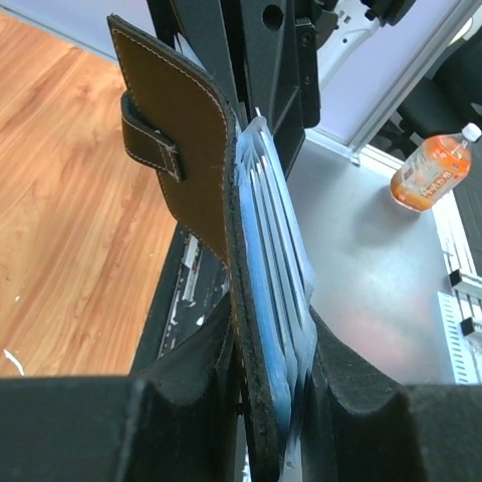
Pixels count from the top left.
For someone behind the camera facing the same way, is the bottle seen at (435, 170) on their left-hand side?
no

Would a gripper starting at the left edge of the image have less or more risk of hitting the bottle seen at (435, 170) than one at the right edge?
less

